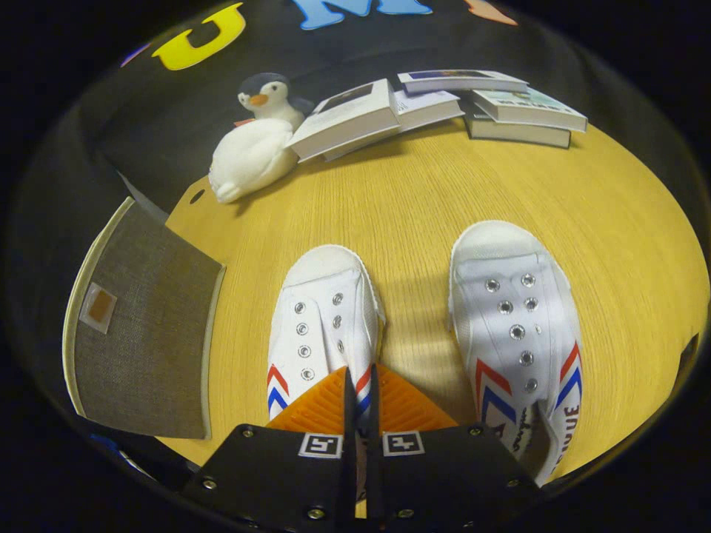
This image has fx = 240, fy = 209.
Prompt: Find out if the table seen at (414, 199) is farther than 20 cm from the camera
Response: Yes

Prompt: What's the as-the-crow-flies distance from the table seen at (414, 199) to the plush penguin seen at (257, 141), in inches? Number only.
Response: 10

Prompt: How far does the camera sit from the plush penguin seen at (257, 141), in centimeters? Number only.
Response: 31

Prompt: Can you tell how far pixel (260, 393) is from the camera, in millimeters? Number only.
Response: 201

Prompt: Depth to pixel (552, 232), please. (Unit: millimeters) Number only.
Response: 179

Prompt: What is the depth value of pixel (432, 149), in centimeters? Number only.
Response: 29

